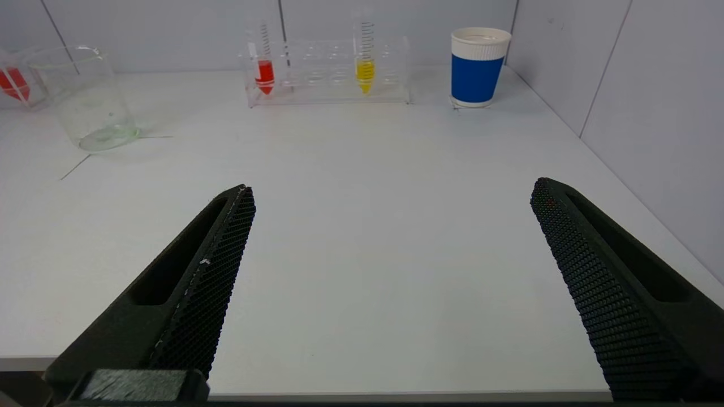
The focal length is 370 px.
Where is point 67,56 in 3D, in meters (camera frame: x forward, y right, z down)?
(0.444, -0.362, -0.185)

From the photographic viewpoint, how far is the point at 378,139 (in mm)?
443

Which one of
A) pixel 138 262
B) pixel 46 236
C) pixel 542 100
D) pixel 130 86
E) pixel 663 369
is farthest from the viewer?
pixel 130 86

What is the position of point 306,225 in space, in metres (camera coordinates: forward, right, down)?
(0.321, -0.051, 0.015)

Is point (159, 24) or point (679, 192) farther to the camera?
point (159, 24)

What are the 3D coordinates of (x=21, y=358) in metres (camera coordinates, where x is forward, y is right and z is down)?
(0.228, -0.214, 0.093)

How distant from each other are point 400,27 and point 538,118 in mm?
302

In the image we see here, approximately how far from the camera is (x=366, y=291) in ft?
0.862

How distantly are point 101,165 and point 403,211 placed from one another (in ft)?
1.126

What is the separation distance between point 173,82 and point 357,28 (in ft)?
1.152

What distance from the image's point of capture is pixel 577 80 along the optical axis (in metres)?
0.437

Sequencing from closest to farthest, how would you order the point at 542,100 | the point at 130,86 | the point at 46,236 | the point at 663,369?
the point at 663,369
the point at 46,236
the point at 542,100
the point at 130,86

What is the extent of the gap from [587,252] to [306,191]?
29.3 cm

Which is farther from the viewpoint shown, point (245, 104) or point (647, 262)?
point (245, 104)

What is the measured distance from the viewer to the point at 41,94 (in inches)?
22.23

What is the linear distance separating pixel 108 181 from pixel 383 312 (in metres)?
0.329

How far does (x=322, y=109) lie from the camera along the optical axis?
1.695ft

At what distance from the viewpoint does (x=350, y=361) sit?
221mm

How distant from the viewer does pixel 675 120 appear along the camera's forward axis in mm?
299

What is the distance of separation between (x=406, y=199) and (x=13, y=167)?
0.443 metres

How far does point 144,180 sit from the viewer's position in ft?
1.264

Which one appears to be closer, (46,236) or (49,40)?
(46,236)

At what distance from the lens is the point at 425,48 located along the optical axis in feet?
2.156
